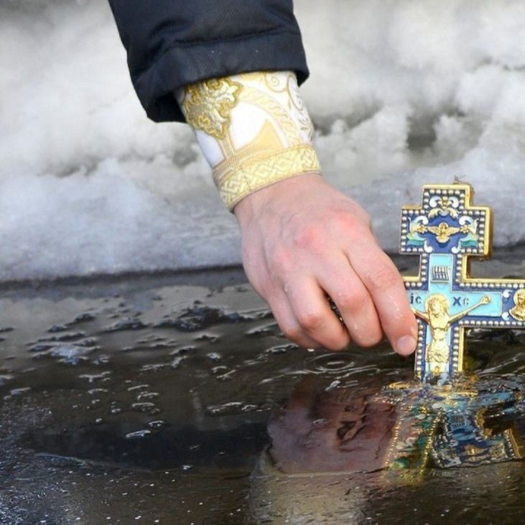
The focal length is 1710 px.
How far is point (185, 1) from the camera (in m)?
1.018
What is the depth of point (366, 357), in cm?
111.2
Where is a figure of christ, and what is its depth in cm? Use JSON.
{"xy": [442, 325], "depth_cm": 104.6}
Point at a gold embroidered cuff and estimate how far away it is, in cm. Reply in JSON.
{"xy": [251, 131], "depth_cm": 104.9}
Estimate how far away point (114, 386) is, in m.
1.124
